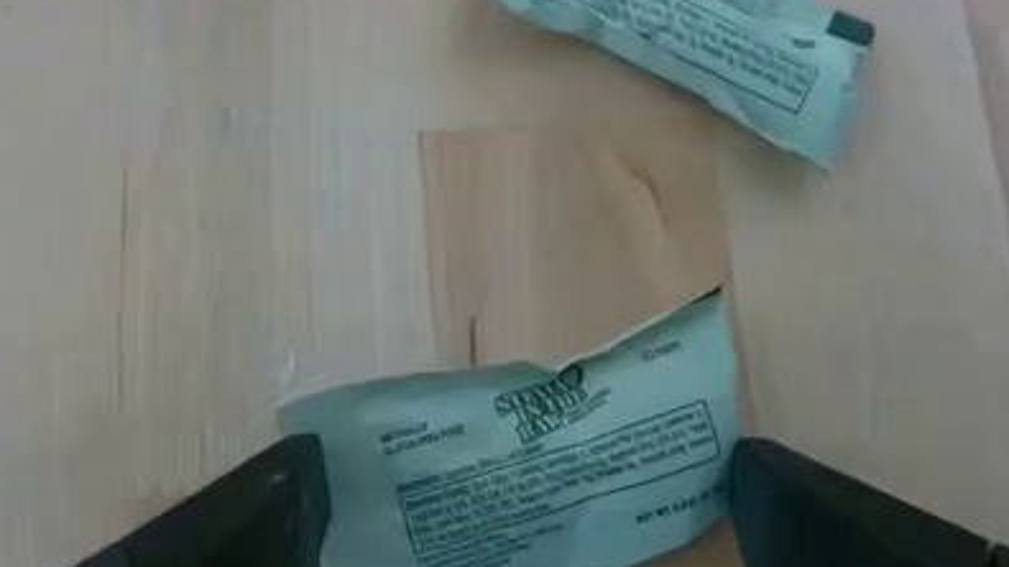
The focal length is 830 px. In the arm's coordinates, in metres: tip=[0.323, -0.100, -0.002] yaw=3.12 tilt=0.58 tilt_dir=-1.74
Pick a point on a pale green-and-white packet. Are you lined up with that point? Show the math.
Pale green-and-white packet: pixel (524, 476)
Where the gripper would land: (530, 474)
Error right in the image ≈ -0.001 m
Error up in the image ≈ 0.000 m
Image right, in the arm's axes = (cos(yaw), sin(yaw)) = (cos(3.12), sin(3.12)) = (-1.000, 0.022)
Image up, in the arm's axes = (-sin(yaw), cos(yaw)) = (-0.022, -1.000)
Move = error right · image right + error up · image up = -0.001 · (-1.000, 0.022) + 0.000 · (-0.022, -1.000) = (0.001, 0.000) m
Target = tip + move = (0.323, -0.100) + (0.001, 0.000) = (0.324, -0.100) m
Length of the move = √(0.001² + 0.000²) = 0.001 m
Lined up (within 0.02 m)? 0.001 < 0.02, so yes
